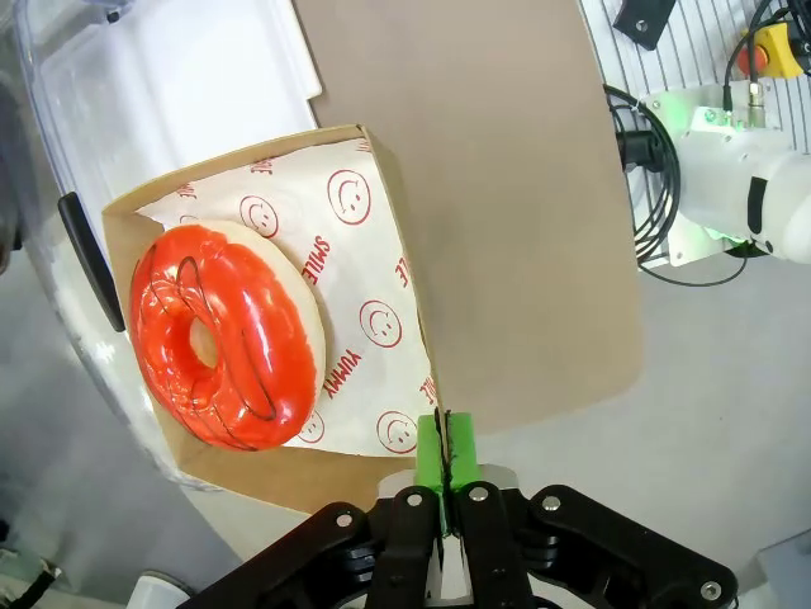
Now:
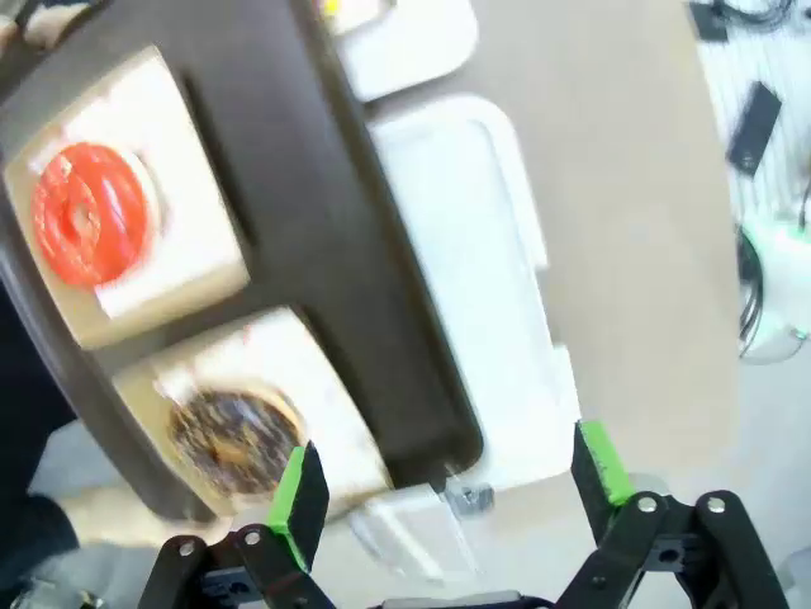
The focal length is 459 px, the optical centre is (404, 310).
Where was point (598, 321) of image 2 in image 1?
[412, 178]
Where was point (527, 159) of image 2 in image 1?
out of view
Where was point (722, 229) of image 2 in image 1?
[580, 66]
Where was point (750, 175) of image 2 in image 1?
[652, 46]
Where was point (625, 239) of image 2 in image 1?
[435, 73]
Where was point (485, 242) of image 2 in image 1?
[262, 85]
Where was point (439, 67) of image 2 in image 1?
out of view
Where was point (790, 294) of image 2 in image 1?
[712, 181]
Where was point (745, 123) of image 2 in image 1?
out of view
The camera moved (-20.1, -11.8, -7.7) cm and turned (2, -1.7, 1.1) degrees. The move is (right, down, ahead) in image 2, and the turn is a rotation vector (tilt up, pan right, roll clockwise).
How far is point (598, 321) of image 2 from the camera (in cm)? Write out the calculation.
Match in image 1: (412, 178)
Lens distortion: too large to triangulate
Estimated depth ≈ 48.5 cm
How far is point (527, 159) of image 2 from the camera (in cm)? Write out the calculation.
Match in image 1: out of view, so can't triangulate
Estimated depth ≈ 42.0 cm
